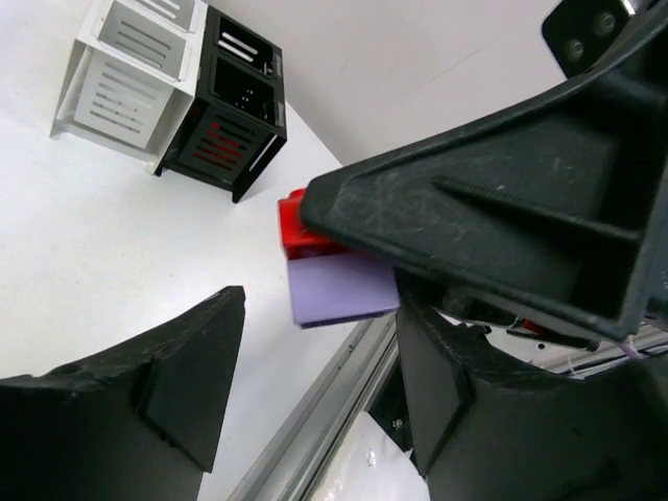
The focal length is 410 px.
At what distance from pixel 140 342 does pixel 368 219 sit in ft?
0.20

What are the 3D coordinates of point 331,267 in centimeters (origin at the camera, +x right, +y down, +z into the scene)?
(-0.1, 0.4, 12.3)

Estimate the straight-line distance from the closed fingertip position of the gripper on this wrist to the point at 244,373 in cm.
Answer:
31.5

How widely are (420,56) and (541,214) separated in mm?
646

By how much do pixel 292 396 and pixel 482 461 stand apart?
16.10 inches

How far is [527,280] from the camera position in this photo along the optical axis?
10.3 cm

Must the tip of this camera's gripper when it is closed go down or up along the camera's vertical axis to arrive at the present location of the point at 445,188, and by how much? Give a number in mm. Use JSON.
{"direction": "up", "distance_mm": 33}

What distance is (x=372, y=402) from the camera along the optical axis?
1.671 ft

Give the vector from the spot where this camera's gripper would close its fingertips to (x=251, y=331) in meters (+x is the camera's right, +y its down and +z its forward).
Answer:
(-0.088, 0.070, 0.313)

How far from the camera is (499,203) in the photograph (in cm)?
10.3

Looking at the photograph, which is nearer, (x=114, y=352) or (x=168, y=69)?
(x=114, y=352)

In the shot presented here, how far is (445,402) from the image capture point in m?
0.09

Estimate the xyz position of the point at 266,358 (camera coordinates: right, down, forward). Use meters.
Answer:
(-0.075, 0.116, 0.457)

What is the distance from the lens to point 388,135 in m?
0.75

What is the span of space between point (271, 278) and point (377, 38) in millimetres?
448

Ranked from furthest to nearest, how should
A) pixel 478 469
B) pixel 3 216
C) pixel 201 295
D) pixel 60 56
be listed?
pixel 60 56 → pixel 201 295 → pixel 3 216 → pixel 478 469

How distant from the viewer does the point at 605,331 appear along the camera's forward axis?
0.09 m

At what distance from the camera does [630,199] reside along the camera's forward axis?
10.0 centimetres

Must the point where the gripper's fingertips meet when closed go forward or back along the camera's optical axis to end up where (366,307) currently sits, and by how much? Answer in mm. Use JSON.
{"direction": "back", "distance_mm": 29}

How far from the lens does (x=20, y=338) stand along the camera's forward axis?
0.33 m

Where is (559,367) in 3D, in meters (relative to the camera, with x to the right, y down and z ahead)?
(0.420, 0.211, 0.756)

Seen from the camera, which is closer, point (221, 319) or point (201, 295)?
point (221, 319)

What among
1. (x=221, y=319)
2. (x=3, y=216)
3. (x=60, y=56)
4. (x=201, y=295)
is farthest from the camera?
(x=60, y=56)

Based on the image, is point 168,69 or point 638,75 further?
point 168,69

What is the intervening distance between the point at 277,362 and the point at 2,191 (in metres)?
0.31

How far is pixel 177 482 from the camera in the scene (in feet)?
0.33

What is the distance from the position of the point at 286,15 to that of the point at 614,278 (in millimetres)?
792
